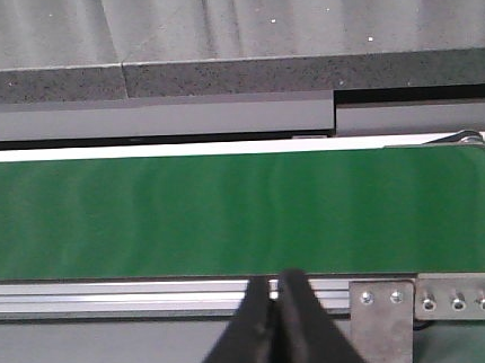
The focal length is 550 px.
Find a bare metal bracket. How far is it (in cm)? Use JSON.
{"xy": [381, 303], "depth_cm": 29.6}
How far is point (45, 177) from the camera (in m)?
0.42
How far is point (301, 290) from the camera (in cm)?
10.3
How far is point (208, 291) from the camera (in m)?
0.30
